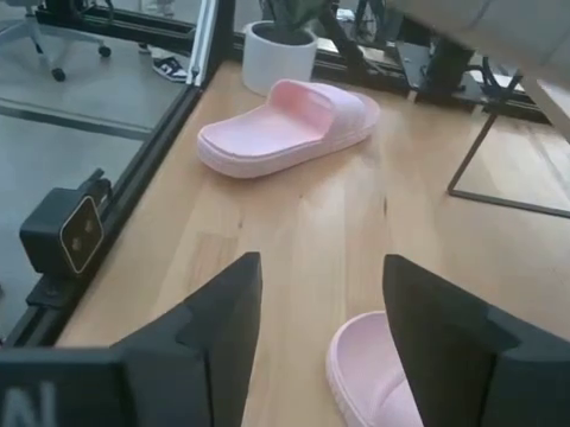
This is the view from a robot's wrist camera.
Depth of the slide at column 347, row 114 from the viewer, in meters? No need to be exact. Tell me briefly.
I'd say 0.43m.
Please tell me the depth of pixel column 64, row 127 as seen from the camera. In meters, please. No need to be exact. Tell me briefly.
1.84m from the camera.
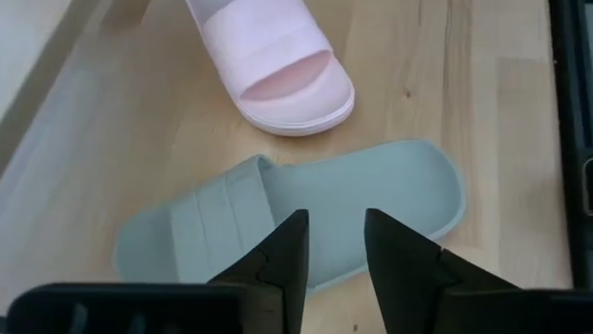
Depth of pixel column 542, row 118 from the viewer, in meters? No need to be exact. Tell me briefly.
I'd say 0.26m.
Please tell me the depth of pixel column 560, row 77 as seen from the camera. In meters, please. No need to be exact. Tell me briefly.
0.27m from the camera.
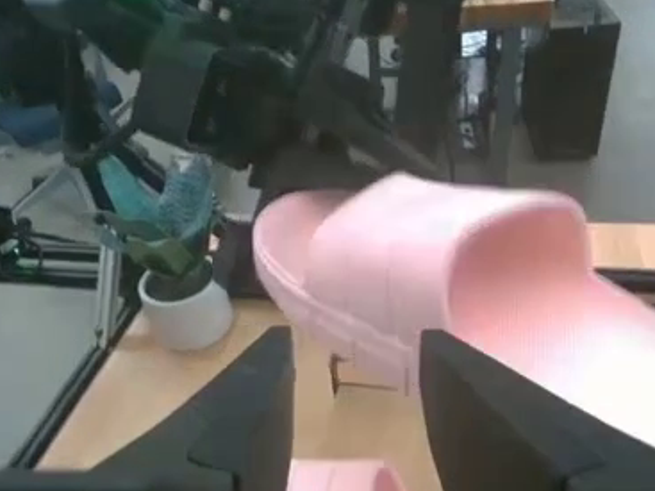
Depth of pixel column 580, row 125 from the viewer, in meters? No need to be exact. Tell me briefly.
I'd say 2.65m.
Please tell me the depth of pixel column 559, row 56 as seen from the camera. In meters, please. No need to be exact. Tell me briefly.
2.51m from the camera.
